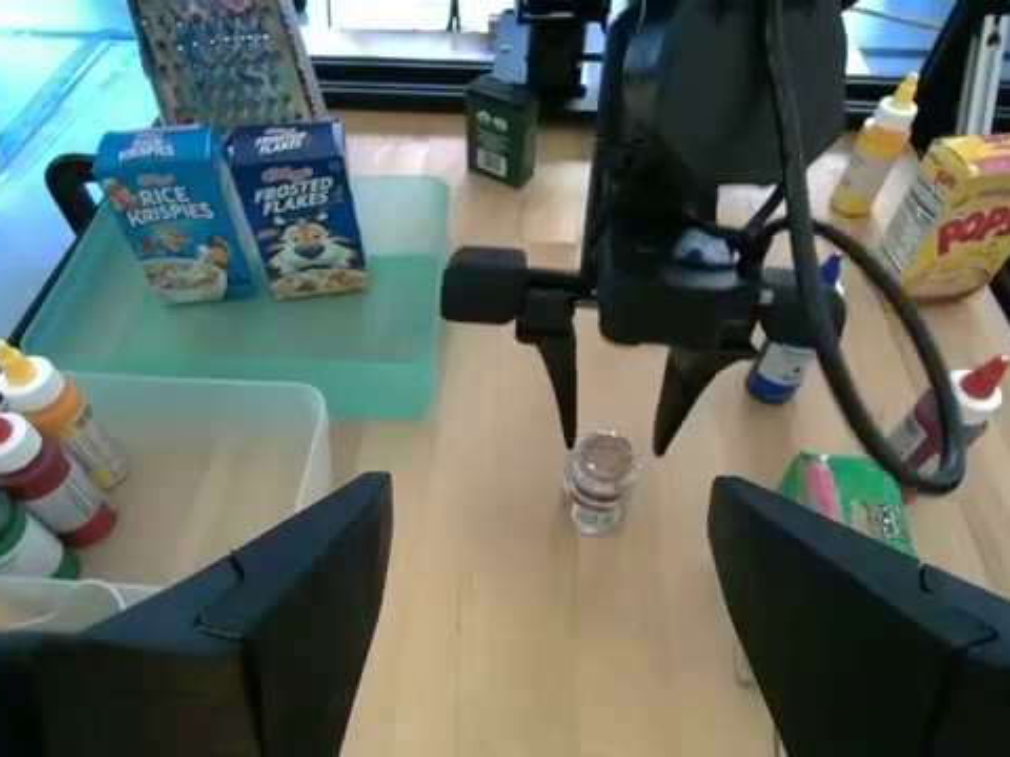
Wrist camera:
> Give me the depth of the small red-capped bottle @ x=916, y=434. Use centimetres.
37.6 cm
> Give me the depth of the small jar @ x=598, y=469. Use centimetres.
36.6 cm
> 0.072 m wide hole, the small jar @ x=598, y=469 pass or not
yes
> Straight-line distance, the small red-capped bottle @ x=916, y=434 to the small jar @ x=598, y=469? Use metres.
0.180 m
